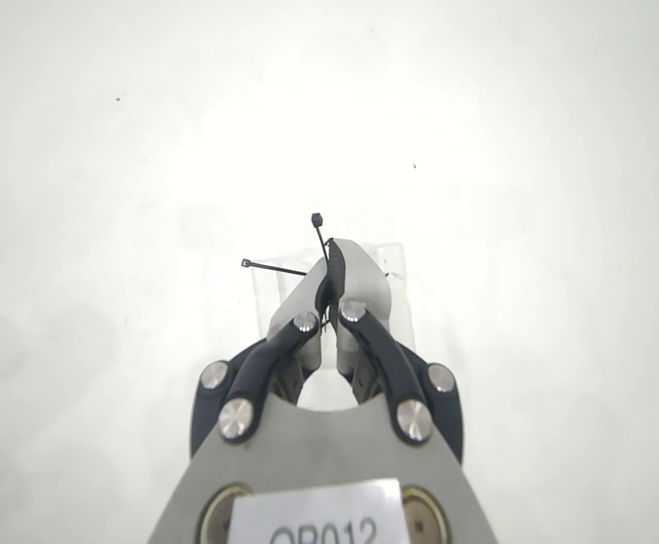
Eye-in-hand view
**Question:** Tell me the distance from the viewpoint to the spot at pixel x=134, y=147. Report lengths in cm.
**Answer:** 18.5

**Question:** Camera distance of the spot at pixel x=180, y=261 (cm)?
**Answer:** 18.2

**Question:** What's the distance to the table at x=153, y=153 from the camera position (cm)?
**Answer:** 18.4

**Question:** quick q: the spot at pixel x=93, y=511 under 40 cm from the cam? Answer yes or no.
**Answer:** Yes

**Question:** Length of the straight line joining the table at x=153, y=153 and the spot at pixel x=370, y=23 (cm)?
**Answer:** 19.7

**Question:** Report the depth value at the spot at pixel x=481, y=104. Report lengths in cm.
**Answer:** 17.1

**Question:** In this picture, how far from the camera is the spot at pixel x=344, y=100 (cm)?
**Answer:** 17.7

